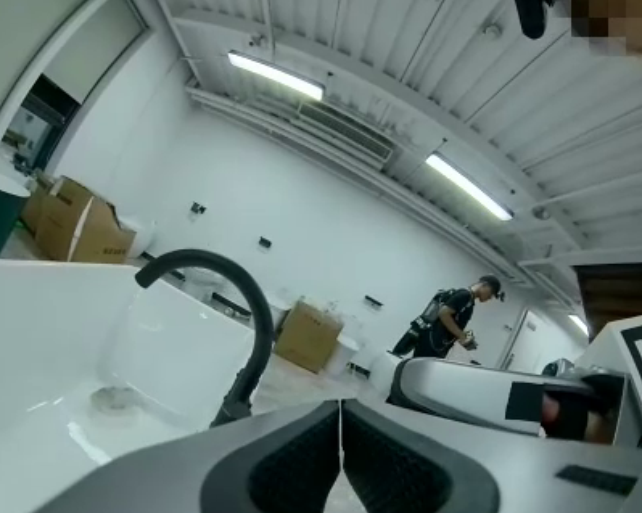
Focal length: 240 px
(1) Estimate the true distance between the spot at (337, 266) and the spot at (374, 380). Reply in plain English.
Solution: The segment joining the spot at (337, 266) and the spot at (374, 380) has a length of 1.72 m.
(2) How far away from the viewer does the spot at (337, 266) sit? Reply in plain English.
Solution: In camera coordinates, the spot at (337, 266) has a depth of 3.49 m.
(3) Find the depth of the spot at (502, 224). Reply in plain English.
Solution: The depth of the spot at (502, 224) is 2.97 m.
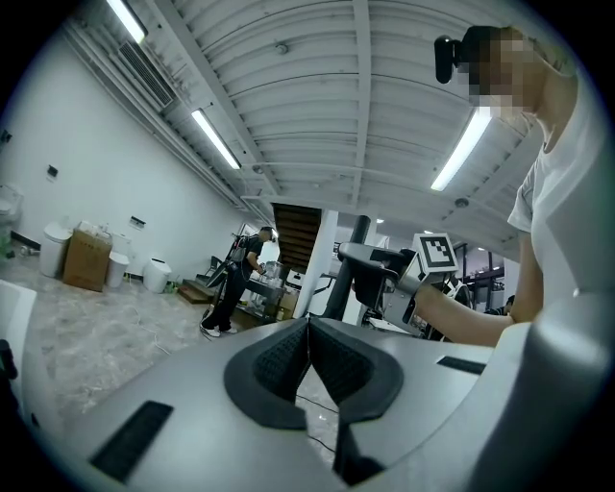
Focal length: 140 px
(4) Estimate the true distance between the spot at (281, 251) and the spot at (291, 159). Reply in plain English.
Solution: The segment joining the spot at (281, 251) and the spot at (291, 159) has a length of 2.97 m.
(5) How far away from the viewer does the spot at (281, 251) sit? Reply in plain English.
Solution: In camera coordinates, the spot at (281, 251) has a depth of 4.68 m.
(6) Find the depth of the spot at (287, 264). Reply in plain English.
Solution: The depth of the spot at (287, 264) is 4.87 m.
